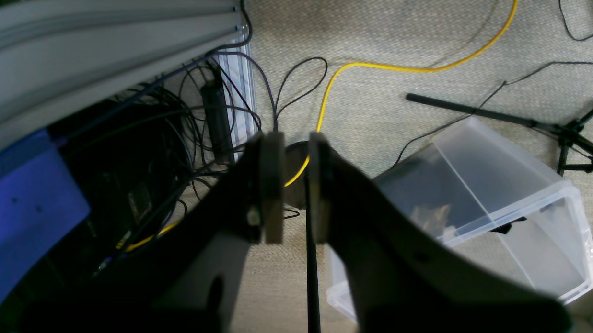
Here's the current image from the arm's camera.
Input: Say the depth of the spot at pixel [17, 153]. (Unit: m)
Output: 0.119 m
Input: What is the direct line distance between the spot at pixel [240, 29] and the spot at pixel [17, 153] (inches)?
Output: 17.0 in
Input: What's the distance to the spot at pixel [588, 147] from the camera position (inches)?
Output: 24.5 in
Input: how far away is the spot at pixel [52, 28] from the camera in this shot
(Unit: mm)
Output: 141 mm
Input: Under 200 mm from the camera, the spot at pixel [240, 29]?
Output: no
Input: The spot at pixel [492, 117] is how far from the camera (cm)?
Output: 62.3 cm
